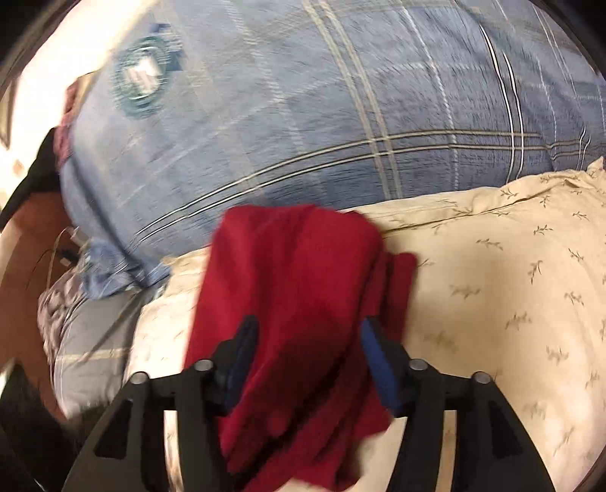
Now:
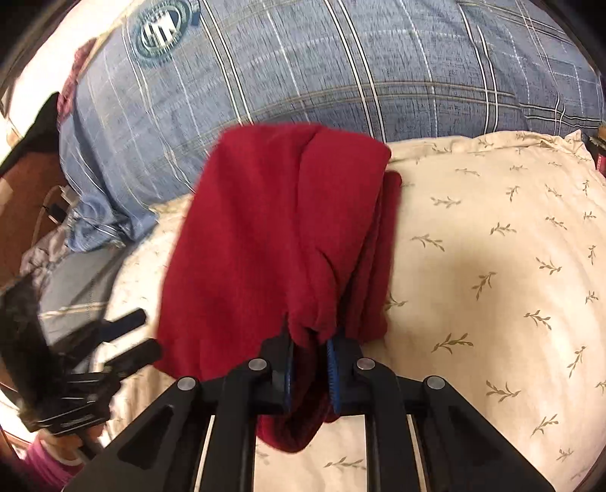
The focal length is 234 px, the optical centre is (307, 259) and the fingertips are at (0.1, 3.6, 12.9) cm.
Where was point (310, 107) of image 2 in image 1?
[317, 167]
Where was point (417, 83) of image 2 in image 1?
[437, 132]
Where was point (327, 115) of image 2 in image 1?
[336, 176]
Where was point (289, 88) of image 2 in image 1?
[292, 144]
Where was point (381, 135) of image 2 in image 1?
[396, 192]
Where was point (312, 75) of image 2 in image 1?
[316, 129]
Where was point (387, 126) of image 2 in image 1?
[403, 183]
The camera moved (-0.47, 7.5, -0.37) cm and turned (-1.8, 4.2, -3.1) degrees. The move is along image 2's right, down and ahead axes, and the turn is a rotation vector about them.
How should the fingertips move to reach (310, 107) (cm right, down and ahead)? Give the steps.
Same point in image 1: (317, 167)
Lens distortion: too large to triangulate
Depth ≈ 23.5 cm
Right of the camera ≈ 0.3 cm
Down from the camera ≈ -18.0 cm
From the fingertips = (right, down, depth) - fingertips = (0.3, -18.0, 23.5) - (0.1, 3.6, 12.9) = (0.2, -21.6, 10.6) cm
If I closed now, would that point be between the fingertips? no
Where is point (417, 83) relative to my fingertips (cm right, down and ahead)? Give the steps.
Same point in image 1: (437, 132)
Lens distortion: too large to triangulate
Depth ≈ 18.3 cm
Right of the camera ≈ 12.3 cm
Down from the camera ≈ -19.6 cm
From the fingertips = (right, down, depth) - fingertips = (12.3, -19.6, 18.3) - (0.1, 3.6, 12.9) = (12.2, -23.2, 5.4) cm
If I closed now, would that point be between the fingertips? no
